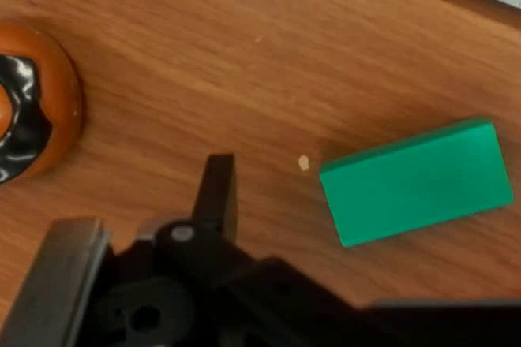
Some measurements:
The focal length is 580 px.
Tell me how long the block at column 417, row 185 is, end to end. Round it. Tell me briefly. (Use 'missing' if it's out of view.)
Answer: The estimate for the length of the block at column 417, row 185 is 0.06m.
